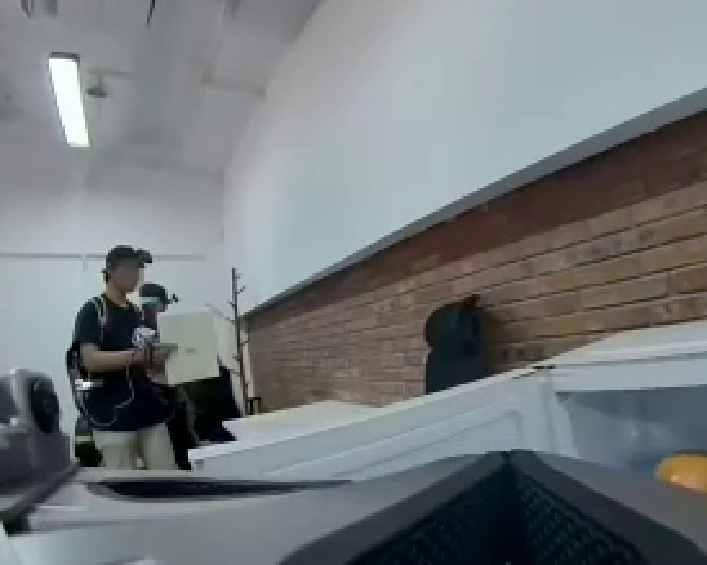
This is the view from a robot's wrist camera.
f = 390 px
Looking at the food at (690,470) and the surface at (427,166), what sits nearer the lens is the food at (690,470).
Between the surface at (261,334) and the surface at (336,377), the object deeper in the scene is the surface at (261,334).
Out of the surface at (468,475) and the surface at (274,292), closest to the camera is the surface at (468,475).
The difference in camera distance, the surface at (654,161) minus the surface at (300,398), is -2.26 meters.
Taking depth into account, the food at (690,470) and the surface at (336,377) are 2.06 meters apart.
